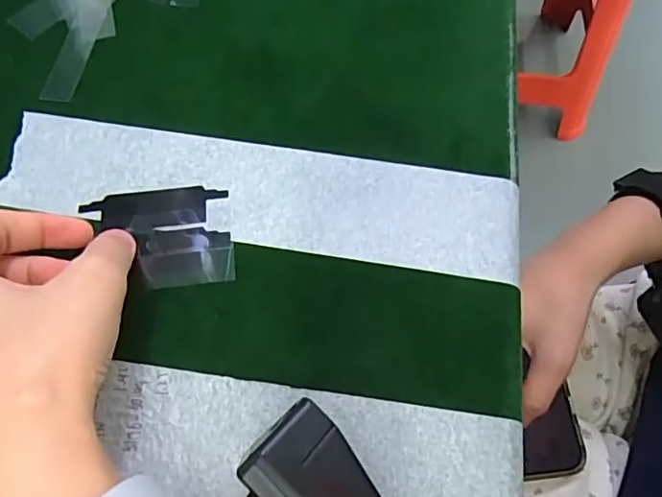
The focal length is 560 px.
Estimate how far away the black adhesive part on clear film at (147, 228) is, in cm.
23.9
